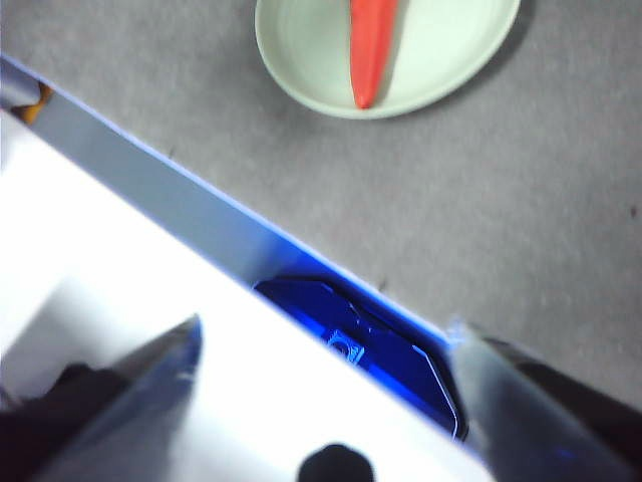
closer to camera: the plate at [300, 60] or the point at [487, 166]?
the point at [487, 166]
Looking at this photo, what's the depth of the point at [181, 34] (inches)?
about 16.2 in
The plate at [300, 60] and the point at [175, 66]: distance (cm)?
about 11.9 cm
